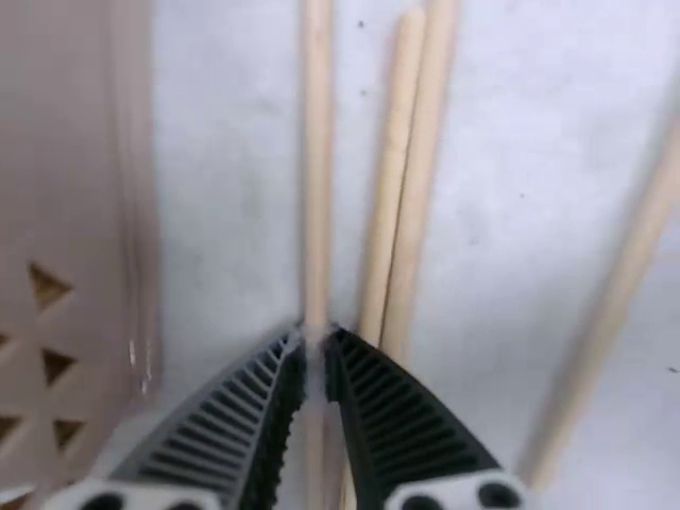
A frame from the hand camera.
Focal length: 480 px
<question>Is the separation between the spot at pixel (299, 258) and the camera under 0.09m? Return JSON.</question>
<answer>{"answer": false}</answer>
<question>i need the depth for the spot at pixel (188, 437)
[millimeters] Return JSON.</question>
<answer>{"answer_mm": 90}</answer>
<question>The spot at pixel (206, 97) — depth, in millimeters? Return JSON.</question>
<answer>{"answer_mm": 107}</answer>
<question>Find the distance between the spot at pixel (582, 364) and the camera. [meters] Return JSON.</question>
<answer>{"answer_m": 0.128}</answer>
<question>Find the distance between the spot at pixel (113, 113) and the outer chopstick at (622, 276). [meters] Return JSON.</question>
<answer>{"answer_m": 0.124}</answer>
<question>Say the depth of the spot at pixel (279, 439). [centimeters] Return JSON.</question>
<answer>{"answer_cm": 10.1}</answer>
